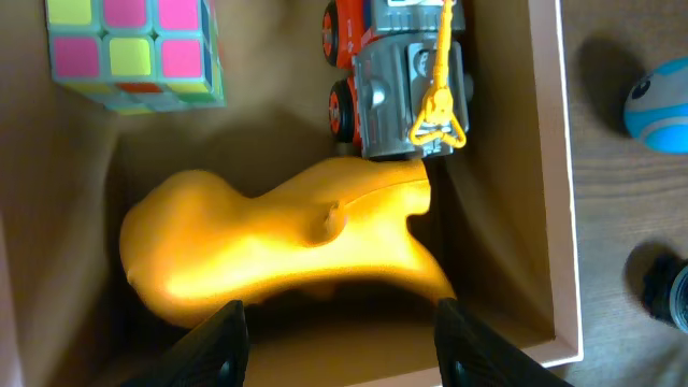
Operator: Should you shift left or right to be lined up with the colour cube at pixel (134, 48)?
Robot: That's left.
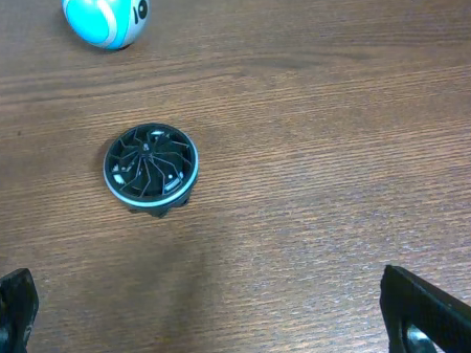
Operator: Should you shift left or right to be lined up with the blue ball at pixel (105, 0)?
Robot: That's left.
